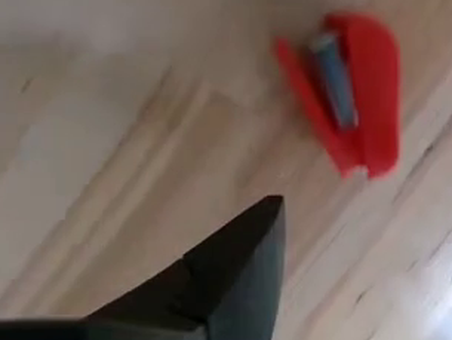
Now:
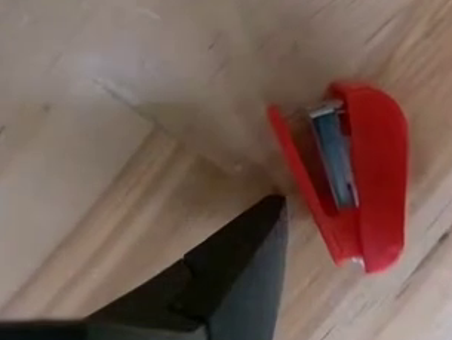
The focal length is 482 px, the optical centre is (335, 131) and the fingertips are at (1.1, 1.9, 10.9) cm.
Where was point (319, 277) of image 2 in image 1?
[328, 187]
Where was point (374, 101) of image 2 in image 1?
[370, 34]
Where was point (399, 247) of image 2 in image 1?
[395, 156]
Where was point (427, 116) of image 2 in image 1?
[414, 38]
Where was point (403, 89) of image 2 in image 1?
[393, 14]
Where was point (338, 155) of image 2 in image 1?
[339, 79]
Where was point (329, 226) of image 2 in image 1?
[334, 143]
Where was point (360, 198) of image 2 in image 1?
[360, 118]
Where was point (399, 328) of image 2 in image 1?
[398, 225]
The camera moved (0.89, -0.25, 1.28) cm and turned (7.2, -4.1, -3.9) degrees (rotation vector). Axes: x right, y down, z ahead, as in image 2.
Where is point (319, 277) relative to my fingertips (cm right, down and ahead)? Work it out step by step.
Match in image 1: (328, 187)
Lens distortion: small
Corrected for the turn = (328, 187) rotated by (-7.2, 4.1, 3.9) degrees = (357, 250)
Shift in x = 357 - 319 = 38 px
Pixels from centre = 357 - 335 = 22 px
Depth = (focal length * move right - pixels from centre * move ahead) / shift = (482 * 0.89 - 22 * 1.28) / 38 = (428.98 - 28.16) / 38 = 400.82 / 38 = 10.5 cm
Right of the camera = (x - centre x) * depth / focal length = (319 - 335) * 10.5 / 482 = -0.3 cm
Down from the camera = (y - centre y) * depth / focal length = (277 - 131) * 10.5 / 482 = 3.2 cm
From the fingertips = (right, down, depth) - fingertips = (-0.3, 3.2, 10.5) - (1.1, 1.9, 10.9) = (-1.4, 1.3, -0.4) cm
If I closed now, would that point be between the fingertips? maybe
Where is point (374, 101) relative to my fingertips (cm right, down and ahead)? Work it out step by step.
Match in image 1: (370, 34)
Lens distortion: small
Corrected for the turn = (370, 34) rotated by (-7.2, 4.1, 3.9) degrees = (408, 99)
Shift in x = 408 - 374 = 34 px
Pixels from centre = 408 - 335 = 73 px
Depth = (focal length * move right - pixels from centre * move ahead) / shift = (482 * 0.89 - 73 * 1.28) / 34 = (428.98 - 93.44) / 34 = 335.54 / 34 = 9.9 cm
Right of the camera = (x - centre x) * depth / focal length = (374 - 335) * 9.9 / 482 = 0.8 cm
Down from the camera = (y - centre y) * depth / focal length = (101 - 131) * 9.9 / 482 = -0.6 cm
From the fingertips = (right, down, depth) - fingertips = (0.8, -0.6, 9.9) - (1.1, 1.9, 10.9) = (-0.3, -2.5, -1.0) cm
If I closed now, would that point be between the fingertips? no
